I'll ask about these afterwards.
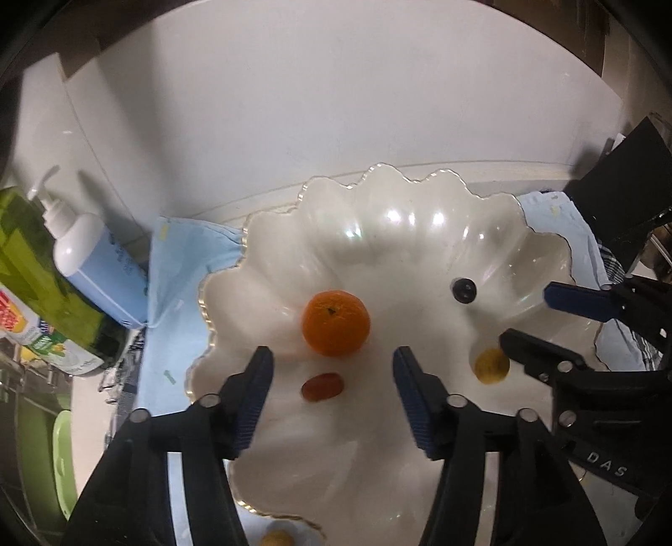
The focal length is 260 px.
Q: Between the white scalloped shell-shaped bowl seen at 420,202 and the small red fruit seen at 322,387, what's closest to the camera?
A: small red fruit
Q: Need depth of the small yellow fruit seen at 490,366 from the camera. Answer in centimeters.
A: 14.2
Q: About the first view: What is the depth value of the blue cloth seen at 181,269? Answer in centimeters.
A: 21.5
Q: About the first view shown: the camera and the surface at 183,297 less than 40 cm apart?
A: yep
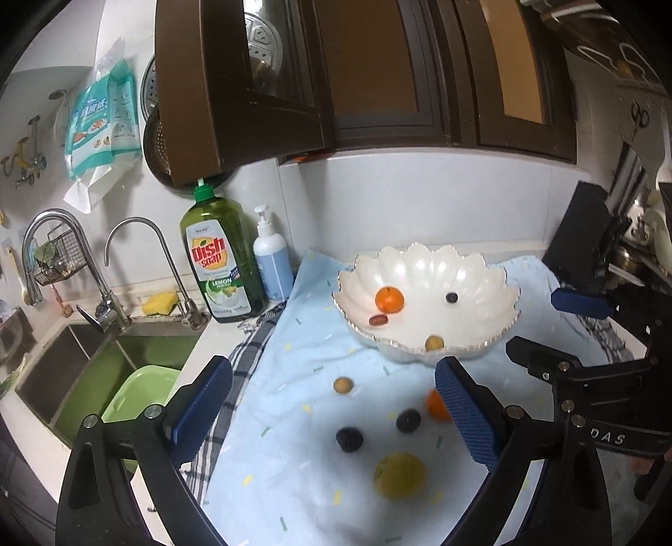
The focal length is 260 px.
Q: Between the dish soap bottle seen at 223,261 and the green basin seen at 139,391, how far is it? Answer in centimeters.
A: 47.4
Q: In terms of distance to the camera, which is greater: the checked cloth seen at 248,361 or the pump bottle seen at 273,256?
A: pump bottle
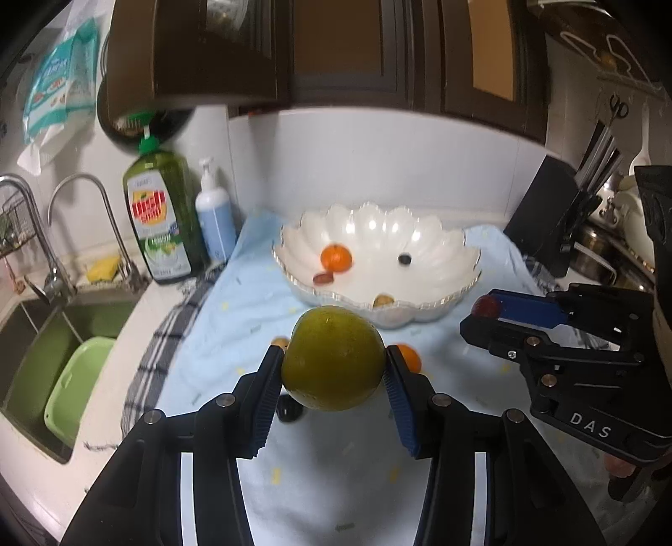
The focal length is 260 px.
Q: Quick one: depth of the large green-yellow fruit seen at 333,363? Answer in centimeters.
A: 9.3
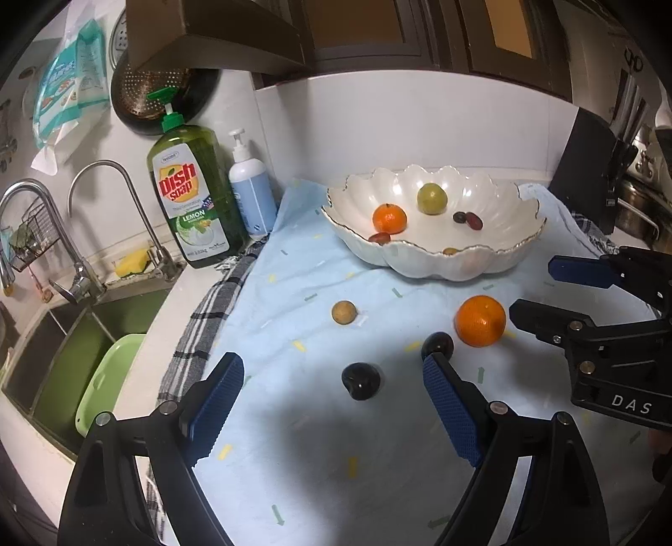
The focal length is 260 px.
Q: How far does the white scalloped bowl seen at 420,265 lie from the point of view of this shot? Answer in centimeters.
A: 22.0
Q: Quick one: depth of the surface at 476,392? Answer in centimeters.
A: 7.8
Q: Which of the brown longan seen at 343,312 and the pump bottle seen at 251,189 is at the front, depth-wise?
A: brown longan
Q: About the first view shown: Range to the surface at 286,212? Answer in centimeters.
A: 19.7
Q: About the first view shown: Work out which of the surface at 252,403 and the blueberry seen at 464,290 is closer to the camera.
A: surface at 252,403
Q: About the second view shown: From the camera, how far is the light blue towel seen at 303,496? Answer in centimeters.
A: 18.6
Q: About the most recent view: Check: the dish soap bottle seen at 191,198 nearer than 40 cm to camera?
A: yep
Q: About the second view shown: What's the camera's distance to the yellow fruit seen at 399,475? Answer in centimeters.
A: 16.7
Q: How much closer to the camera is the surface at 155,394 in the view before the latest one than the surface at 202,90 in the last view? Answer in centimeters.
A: 7.4
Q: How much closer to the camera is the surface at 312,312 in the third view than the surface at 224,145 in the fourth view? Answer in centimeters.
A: 25.6
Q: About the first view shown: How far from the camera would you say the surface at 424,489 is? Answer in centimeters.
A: 11.4
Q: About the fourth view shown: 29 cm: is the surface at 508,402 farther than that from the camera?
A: nope
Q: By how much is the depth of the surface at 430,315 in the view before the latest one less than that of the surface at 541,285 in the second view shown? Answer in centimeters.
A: 12.5
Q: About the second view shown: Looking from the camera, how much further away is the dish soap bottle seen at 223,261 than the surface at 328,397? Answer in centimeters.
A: 9.9
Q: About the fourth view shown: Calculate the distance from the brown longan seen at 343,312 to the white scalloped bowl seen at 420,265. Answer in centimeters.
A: 8.2
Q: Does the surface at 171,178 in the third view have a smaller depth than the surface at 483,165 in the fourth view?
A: yep
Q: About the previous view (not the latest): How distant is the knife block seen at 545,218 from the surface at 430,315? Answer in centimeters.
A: 35.4
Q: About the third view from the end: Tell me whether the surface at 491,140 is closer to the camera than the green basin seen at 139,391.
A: yep
